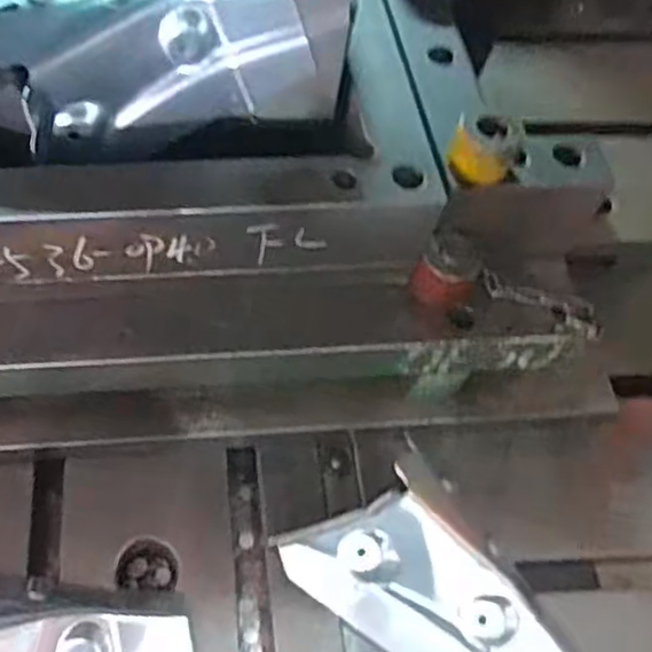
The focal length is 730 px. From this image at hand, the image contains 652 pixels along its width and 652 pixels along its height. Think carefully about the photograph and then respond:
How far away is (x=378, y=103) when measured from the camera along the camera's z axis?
19.57 inches

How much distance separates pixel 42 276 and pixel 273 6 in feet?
0.730

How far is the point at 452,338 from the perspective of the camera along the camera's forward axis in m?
0.521

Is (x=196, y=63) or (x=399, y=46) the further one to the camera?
(x=399, y=46)

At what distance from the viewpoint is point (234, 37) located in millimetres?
454

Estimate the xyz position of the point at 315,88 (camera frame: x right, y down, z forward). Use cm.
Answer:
(-0.9, -15.8, 48.6)

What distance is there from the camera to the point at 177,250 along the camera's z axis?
449 millimetres

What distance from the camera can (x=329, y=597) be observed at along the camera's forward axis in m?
0.528

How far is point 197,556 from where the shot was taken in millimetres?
526

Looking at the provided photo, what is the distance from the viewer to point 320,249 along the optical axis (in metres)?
0.472

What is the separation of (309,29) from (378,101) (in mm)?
70

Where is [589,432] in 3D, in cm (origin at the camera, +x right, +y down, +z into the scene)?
(20.6, 8.5, 63.1)

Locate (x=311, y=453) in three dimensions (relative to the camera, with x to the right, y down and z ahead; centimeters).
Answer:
(-1.5, 10.1, 58.4)

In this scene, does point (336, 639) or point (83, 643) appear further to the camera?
point (336, 639)

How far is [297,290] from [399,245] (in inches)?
2.87

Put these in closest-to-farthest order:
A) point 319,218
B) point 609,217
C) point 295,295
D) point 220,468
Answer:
point 319,218
point 295,295
point 220,468
point 609,217

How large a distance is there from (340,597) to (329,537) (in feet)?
0.153

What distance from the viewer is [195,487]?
545 millimetres

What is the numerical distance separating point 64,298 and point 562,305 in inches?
13.56

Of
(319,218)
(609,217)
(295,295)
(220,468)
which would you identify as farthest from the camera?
(609,217)

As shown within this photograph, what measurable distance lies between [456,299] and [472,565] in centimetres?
18.6

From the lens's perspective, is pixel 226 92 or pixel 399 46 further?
pixel 399 46

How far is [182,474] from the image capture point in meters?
0.546
